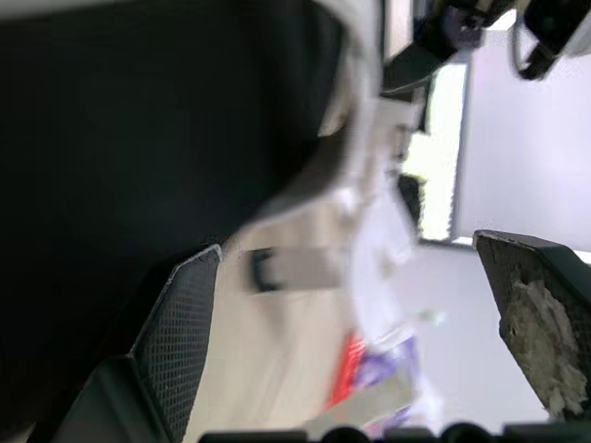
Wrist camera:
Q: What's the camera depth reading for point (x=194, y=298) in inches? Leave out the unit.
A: 3.3
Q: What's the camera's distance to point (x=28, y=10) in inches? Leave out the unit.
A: 3.3
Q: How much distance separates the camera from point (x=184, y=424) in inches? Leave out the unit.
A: 3.0
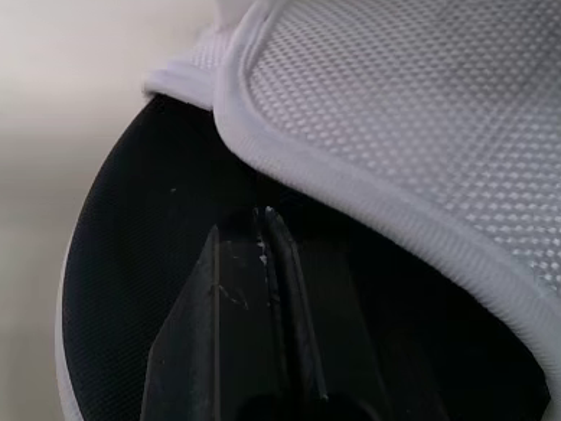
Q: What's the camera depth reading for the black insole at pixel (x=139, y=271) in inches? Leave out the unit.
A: 3.7
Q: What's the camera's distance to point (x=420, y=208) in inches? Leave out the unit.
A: 3.0
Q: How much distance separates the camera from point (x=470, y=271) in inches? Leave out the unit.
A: 3.0
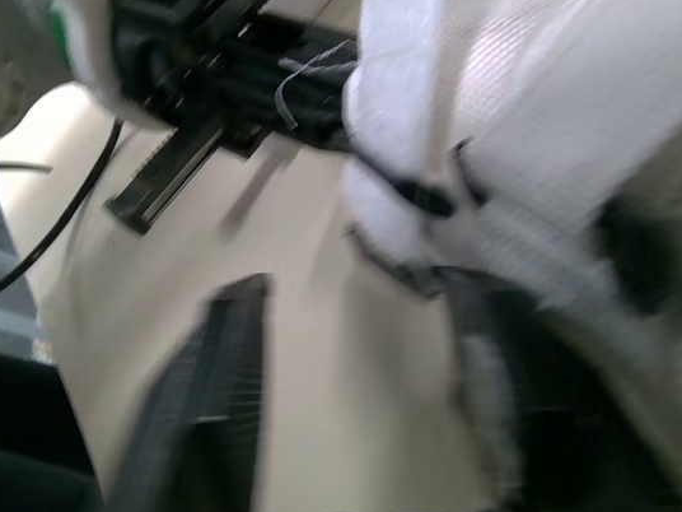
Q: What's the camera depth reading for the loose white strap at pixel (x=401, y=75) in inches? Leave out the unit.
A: 3.3
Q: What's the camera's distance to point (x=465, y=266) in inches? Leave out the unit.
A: 4.0
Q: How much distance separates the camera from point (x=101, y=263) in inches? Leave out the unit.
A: 8.7
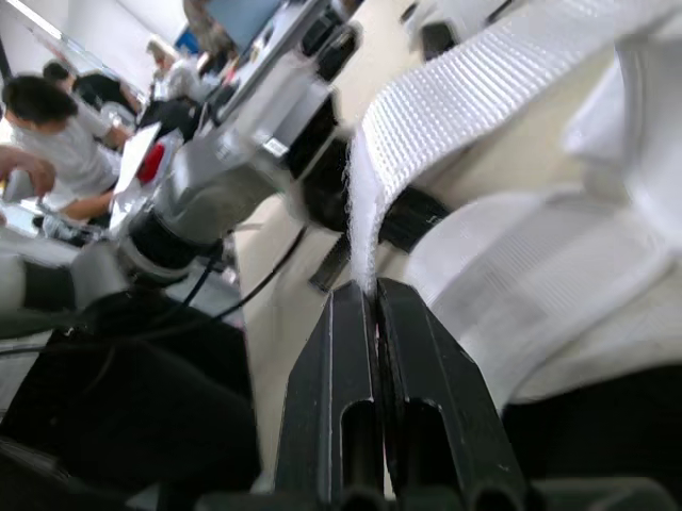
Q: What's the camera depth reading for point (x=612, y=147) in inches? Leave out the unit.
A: 5.5
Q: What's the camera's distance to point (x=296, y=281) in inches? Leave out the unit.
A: 12.5
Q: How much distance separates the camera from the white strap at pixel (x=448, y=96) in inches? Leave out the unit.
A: 3.7
